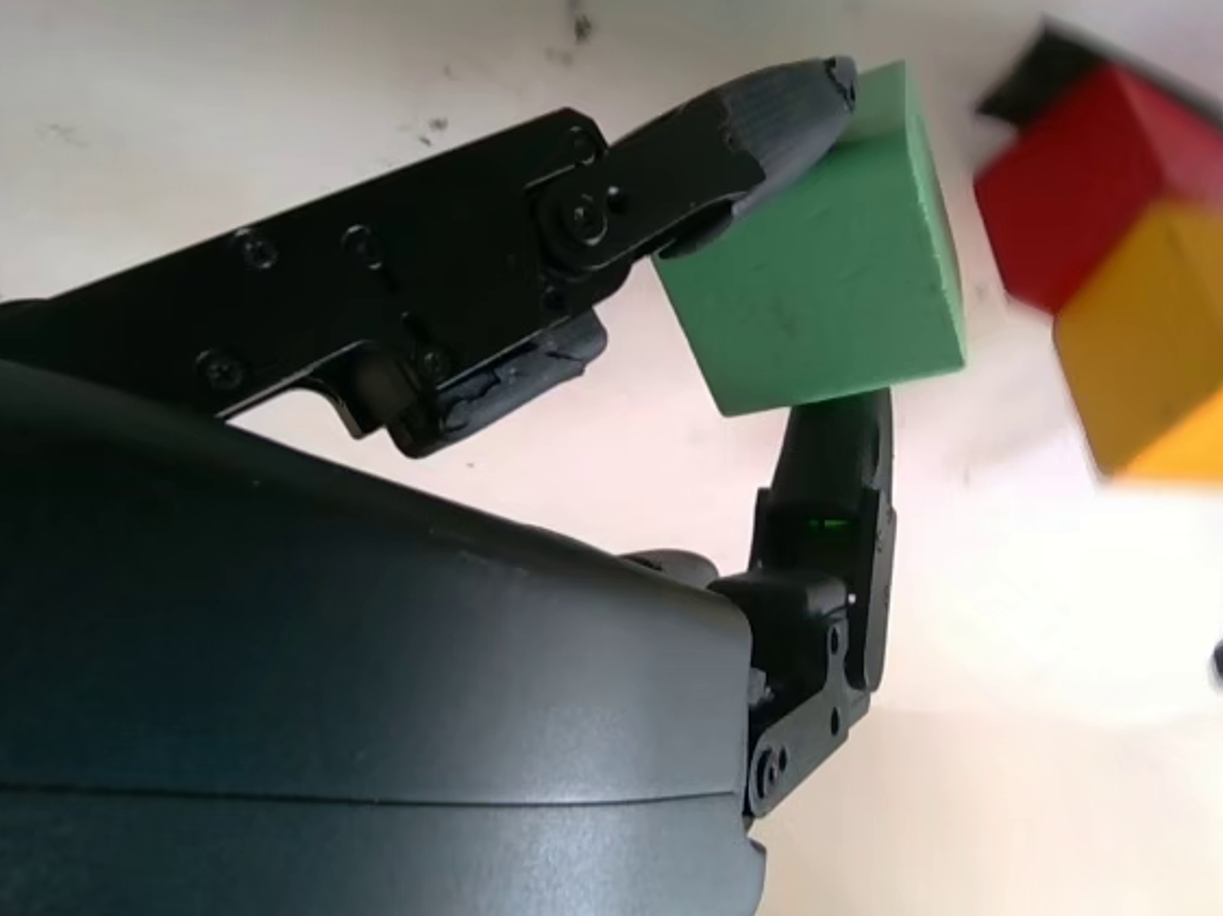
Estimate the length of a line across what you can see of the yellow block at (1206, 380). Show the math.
Physical span ≈ 6.1 cm
Edges: (1206, 212), (1206, 481)
Span in the image = 481 − 212 = 269 px
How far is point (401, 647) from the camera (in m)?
0.061
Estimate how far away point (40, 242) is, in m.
0.256
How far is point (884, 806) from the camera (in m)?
0.989
